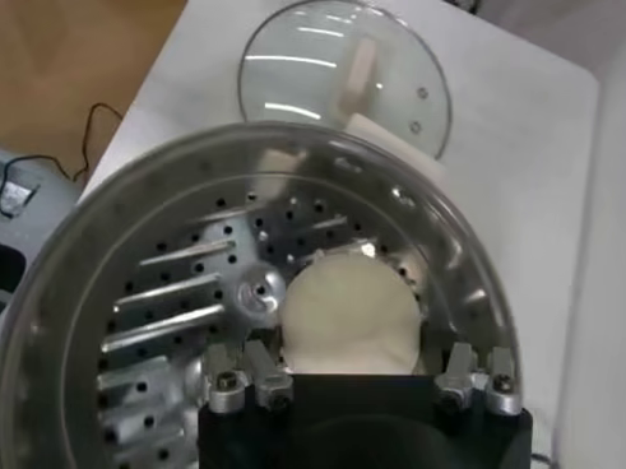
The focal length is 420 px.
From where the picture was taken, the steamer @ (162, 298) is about 304 mm away.
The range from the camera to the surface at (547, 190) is 561 mm.
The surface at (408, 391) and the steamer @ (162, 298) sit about 208 mm from each other.
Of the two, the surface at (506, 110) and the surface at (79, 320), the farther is the surface at (506, 110).
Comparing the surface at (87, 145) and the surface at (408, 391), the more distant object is the surface at (87, 145).
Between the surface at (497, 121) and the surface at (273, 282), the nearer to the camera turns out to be the surface at (273, 282).
